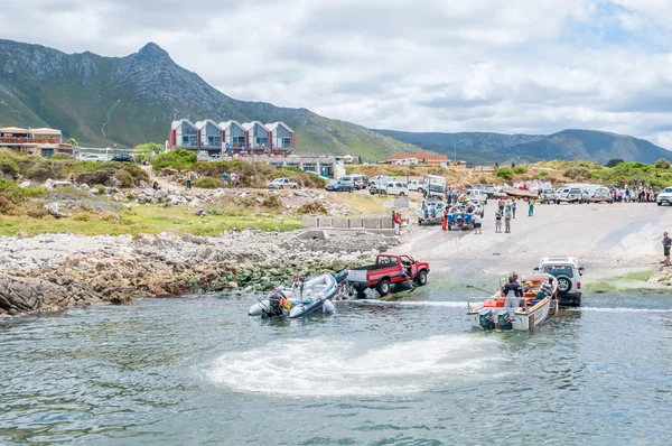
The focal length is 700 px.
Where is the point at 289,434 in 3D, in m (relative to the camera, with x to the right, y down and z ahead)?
(-1.11, 5.05, 16.64)

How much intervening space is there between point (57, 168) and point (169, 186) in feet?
42.7

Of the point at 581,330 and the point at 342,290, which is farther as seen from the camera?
the point at 342,290

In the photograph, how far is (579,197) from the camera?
73438 mm

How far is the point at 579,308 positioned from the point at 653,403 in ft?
38.8

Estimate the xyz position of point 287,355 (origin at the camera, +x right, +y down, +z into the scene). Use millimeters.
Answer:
(-1613, 4393, 23047)

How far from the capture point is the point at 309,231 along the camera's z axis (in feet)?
163

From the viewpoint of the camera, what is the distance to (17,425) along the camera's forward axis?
1750 cm

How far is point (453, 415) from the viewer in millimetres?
17672

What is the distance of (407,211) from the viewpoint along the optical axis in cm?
6369

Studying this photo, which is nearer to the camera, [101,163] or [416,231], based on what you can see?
[416,231]

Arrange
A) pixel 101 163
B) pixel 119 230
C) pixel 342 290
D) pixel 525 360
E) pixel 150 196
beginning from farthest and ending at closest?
pixel 101 163 → pixel 150 196 → pixel 119 230 → pixel 342 290 → pixel 525 360

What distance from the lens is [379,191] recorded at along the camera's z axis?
7725 cm

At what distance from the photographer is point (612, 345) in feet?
78.5

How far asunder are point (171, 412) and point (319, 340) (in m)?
8.00

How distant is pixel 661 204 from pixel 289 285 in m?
45.4

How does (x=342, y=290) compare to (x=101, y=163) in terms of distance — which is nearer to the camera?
(x=342, y=290)

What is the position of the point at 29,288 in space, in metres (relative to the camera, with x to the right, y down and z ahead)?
(-13.61, 2.91, 30.94)

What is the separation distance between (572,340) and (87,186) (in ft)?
171

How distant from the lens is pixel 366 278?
33.5 m

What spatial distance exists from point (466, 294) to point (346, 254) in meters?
12.1

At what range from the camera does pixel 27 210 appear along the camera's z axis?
4931 centimetres

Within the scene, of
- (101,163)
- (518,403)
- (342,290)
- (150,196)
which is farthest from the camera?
(101,163)
